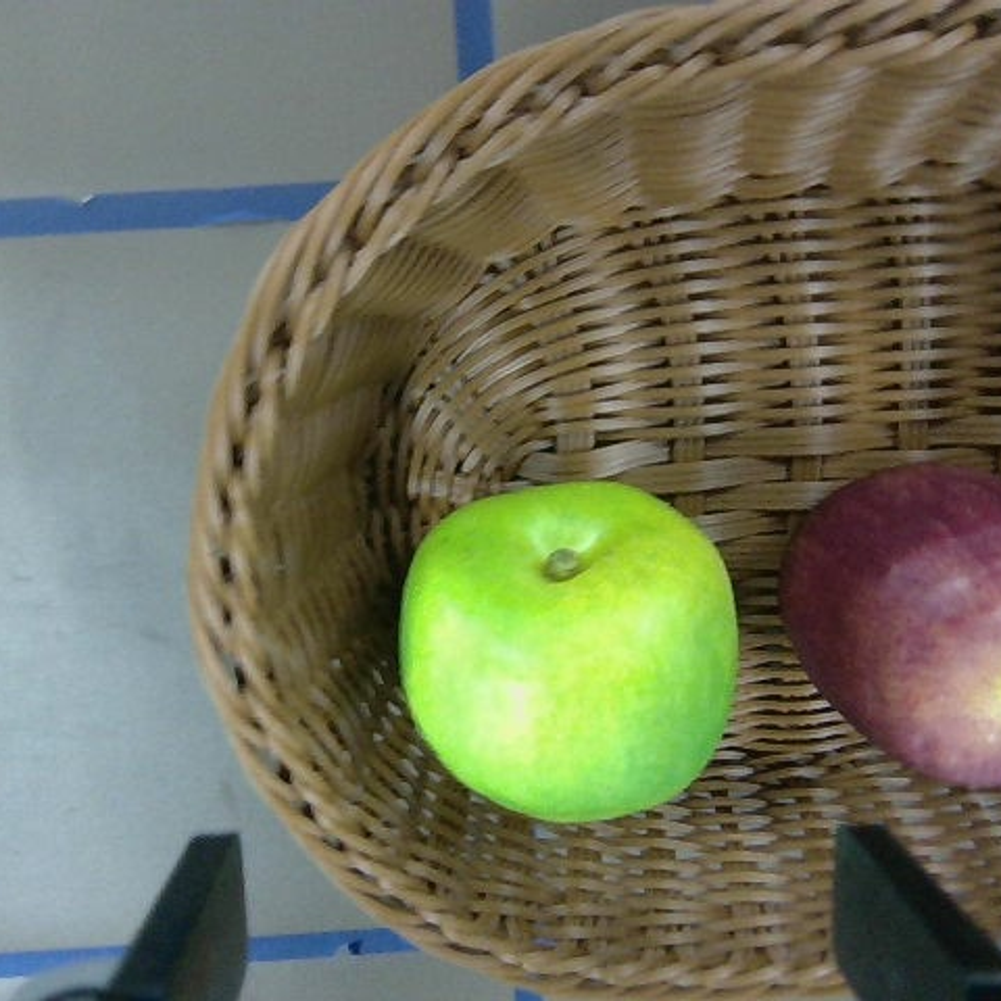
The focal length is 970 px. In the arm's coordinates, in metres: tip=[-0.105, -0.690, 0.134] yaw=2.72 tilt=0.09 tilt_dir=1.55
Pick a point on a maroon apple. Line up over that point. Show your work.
Maroon apple: at (954, 603)
Going straight down, the gripper lands at: (507, 722)
Error right in the picture ≈ 0.104 m
Error up in the picture ≈ 0.020 m
Picture right, in the arm's axes = (cos(yaw), sin(yaw)) = (cos(2.72), sin(2.72)) = (-0.912, 0.409)
Picture up, in the arm's axes = (-sin(yaw), cos(yaw)) = (-0.409, -0.912)
Move = error right · picture right + error up · picture up = 0.104 · (-0.912, 0.409) + 0.020 · (-0.409, -0.912) = (-0.103, 0.024) m
Target = tip + move = (-0.105, -0.690) + (-0.103, 0.024) = (-0.208, -0.666) m
Length of the move = √((-0.103)² + 0.024²) = 0.106 m
Already lined up (within 0.02 m)? 0.106 ≥ 0.02, so no
